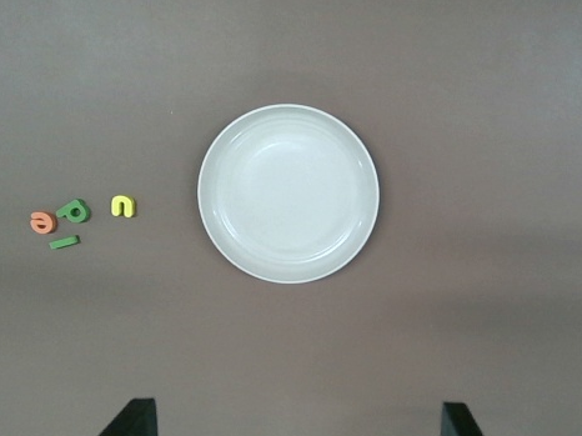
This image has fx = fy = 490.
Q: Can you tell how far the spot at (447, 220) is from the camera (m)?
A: 0.546 meters
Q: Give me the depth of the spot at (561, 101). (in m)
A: 0.510 meters
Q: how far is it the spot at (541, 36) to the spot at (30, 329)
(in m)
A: 0.686 meters
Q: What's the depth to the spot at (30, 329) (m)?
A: 0.619 meters
